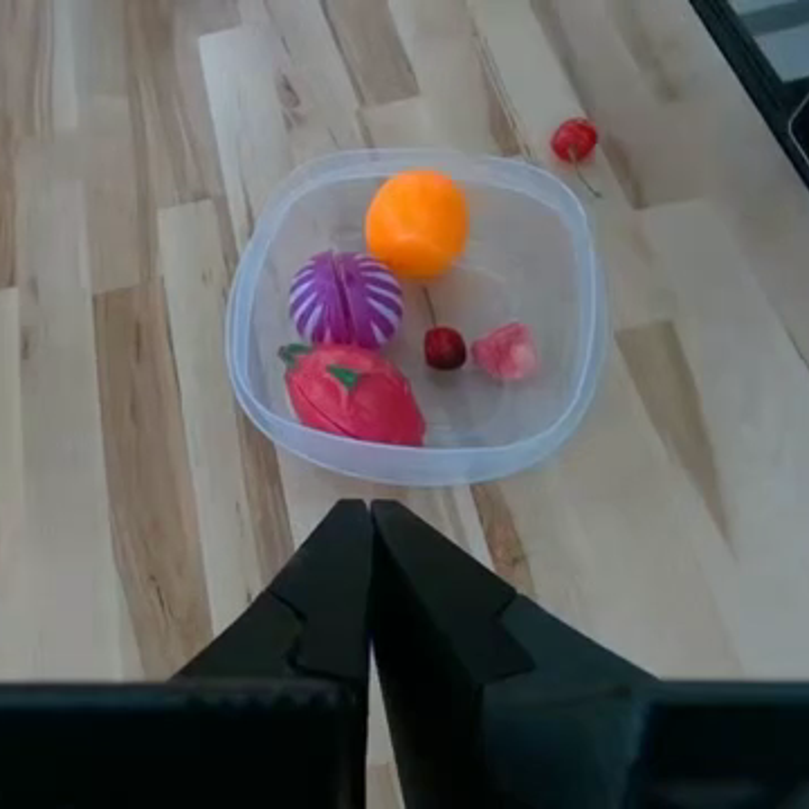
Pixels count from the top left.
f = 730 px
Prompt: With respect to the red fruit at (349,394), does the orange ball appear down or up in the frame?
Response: up

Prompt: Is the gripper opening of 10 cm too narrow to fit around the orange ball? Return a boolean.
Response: false

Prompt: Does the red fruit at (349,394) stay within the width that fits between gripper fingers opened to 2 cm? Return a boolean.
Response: false

